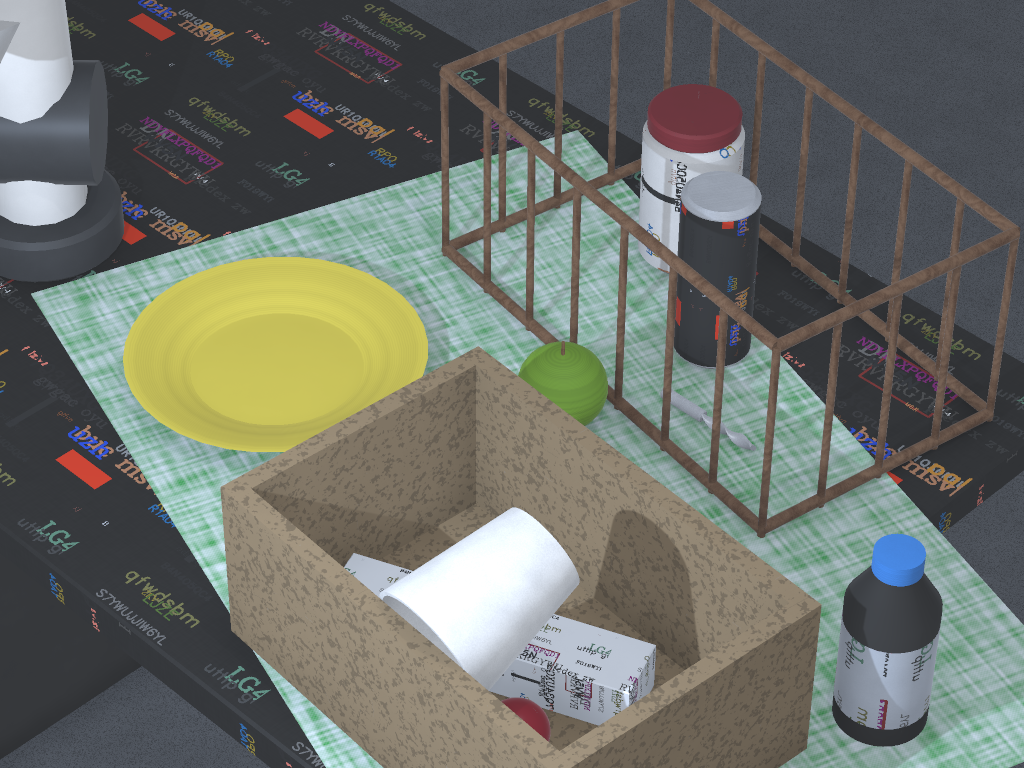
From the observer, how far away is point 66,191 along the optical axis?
2096mm

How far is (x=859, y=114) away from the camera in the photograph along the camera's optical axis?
6.542 feet

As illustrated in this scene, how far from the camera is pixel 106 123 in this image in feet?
6.960

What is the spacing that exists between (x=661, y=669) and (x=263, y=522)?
0.264 metres

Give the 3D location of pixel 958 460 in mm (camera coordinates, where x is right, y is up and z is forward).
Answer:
(294, -50, 1976)

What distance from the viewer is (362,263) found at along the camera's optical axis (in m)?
2.129

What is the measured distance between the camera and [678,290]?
201.8cm

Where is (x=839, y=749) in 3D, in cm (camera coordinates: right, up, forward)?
(19.4, -21.6, 178.0)

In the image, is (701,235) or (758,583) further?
(701,235)

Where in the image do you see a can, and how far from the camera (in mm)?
(719, 258), 1976 mm

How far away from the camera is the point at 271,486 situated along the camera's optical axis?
1.784 metres

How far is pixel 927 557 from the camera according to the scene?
1905mm

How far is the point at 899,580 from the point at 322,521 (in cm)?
36.0

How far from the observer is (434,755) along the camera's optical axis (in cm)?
170.7

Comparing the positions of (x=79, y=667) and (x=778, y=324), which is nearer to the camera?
(x=778, y=324)

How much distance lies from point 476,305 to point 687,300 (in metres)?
0.165

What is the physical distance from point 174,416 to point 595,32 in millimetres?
2142
